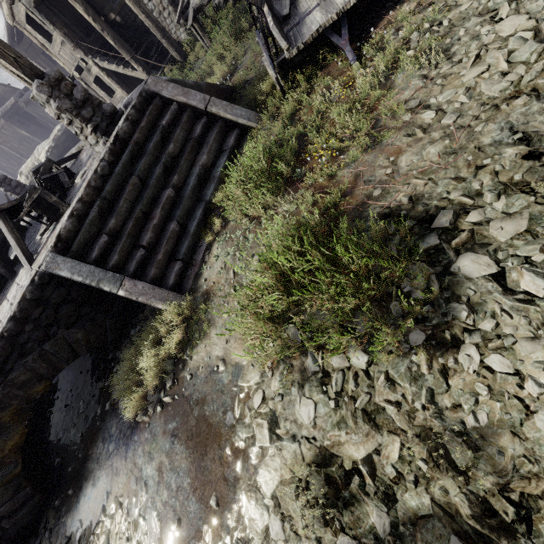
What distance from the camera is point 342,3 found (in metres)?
3.84

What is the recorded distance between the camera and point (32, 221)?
8156 millimetres

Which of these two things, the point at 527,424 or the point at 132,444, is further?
the point at 132,444

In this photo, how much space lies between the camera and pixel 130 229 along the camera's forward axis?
4.43 metres

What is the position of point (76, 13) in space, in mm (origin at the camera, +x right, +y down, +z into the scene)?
(-9809, -12958, 13617)

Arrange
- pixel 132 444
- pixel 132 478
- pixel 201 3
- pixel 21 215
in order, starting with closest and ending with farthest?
pixel 132 478
pixel 132 444
pixel 21 215
pixel 201 3

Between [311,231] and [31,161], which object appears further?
[31,161]

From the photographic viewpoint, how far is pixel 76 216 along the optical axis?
438 cm

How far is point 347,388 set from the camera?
2293mm

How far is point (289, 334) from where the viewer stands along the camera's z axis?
9.28 ft

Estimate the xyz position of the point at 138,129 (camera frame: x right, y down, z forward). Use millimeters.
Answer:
(-2415, -2568, 4906)

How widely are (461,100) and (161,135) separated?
4.56 metres

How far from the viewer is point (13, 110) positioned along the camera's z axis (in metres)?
25.3

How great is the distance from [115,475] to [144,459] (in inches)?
25.7

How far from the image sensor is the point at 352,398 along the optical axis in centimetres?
224

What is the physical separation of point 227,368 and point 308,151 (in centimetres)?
302

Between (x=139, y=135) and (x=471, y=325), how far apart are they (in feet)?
18.3

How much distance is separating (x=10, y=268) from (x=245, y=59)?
296 inches

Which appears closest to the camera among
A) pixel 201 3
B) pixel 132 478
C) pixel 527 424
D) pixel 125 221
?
pixel 527 424

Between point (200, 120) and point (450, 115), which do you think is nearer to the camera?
point (450, 115)

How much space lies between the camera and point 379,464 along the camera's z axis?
1952 mm

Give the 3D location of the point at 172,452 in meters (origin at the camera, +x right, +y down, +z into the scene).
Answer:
(-1.17, 2.11, 3.18)

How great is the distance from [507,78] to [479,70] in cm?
31
